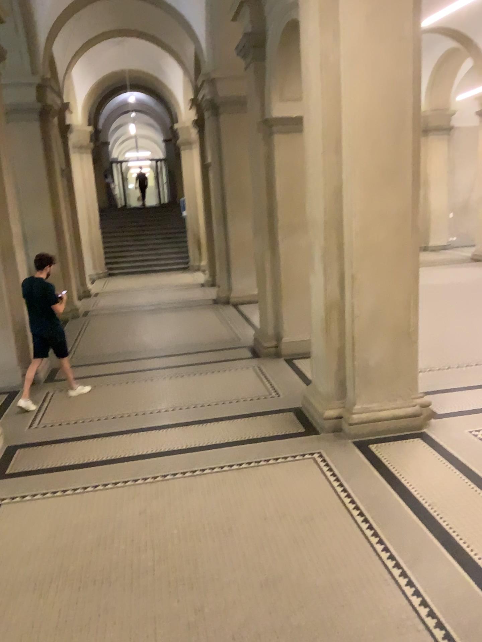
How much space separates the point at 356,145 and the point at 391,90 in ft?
1.70

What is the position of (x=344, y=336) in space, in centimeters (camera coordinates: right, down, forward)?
(93, 15, 484)

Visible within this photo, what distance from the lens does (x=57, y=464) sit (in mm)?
4691

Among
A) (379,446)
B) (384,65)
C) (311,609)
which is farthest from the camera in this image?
(379,446)

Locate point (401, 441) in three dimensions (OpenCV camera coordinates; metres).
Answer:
(1.44, 1.10, 4.79)

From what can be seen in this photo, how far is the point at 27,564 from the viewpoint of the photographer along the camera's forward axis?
3.43 m

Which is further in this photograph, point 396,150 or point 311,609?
point 396,150

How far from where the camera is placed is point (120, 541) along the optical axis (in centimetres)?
361

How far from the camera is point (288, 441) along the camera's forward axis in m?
4.93

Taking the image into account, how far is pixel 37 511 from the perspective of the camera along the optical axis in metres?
4.03

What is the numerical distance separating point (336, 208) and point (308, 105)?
950mm

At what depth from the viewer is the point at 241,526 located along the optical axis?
3.69 metres

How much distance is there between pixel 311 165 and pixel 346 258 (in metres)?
0.90

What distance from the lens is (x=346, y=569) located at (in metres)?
3.21

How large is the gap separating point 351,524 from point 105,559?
1649mm

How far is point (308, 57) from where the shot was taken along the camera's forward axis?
15.3ft

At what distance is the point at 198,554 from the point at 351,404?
7.04ft

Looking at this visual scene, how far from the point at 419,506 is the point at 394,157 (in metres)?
2.81

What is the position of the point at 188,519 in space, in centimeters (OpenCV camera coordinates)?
(-38, 143, 382)

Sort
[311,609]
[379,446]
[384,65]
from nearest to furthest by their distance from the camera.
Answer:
[311,609] < [384,65] < [379,446]

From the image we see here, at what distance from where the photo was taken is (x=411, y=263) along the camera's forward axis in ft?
15.6

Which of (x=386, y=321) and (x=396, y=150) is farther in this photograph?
(x=386, y=321)
